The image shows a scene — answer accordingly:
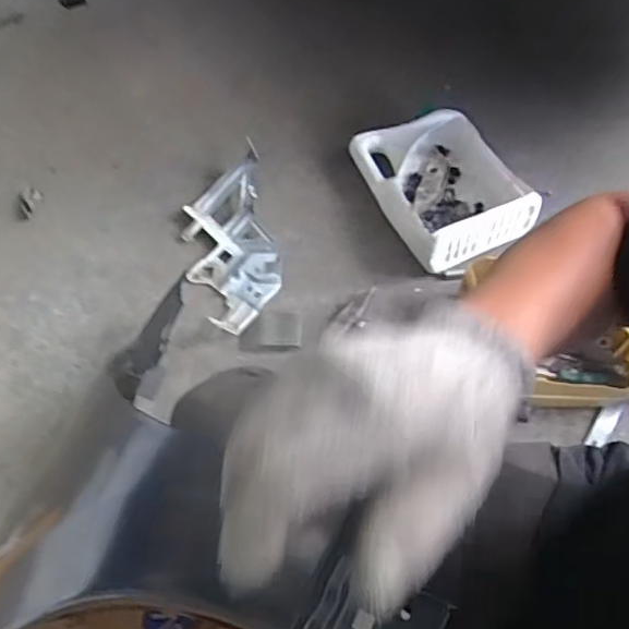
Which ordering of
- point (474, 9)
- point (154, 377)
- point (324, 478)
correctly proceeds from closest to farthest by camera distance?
1. point (324, 478)
2. point (154, 377)
3. point (474, 9)

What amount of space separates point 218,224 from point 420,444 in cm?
88.5

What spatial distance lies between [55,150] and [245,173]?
38.2 cm

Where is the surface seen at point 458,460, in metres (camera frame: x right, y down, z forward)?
(0.055, 0.055, 0.233)

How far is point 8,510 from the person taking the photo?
32.13 inches

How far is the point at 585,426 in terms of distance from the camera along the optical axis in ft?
2.943

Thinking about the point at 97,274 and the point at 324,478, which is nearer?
the point at 324,478

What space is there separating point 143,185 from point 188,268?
0.239 m

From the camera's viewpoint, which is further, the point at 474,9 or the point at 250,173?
the point at 474,9

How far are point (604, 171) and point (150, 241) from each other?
857 millimetres

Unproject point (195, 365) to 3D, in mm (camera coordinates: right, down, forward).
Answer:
(-181, 78, 934)

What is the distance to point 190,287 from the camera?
3.287ft

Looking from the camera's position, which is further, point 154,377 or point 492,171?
point 492,171

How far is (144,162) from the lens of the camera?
117.0 centimetres

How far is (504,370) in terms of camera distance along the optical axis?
26.6cm

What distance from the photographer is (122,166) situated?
116.1 cm

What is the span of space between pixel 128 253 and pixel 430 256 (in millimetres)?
517

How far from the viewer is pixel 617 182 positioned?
1186 mm

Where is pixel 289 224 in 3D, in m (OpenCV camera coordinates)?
(-0.043, -0.156, 1.060)

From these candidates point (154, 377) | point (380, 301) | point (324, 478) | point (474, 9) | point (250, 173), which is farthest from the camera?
point (474, 9)

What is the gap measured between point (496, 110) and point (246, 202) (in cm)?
56.6

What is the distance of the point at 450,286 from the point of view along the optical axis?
1.023 meters

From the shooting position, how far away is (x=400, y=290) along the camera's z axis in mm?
990
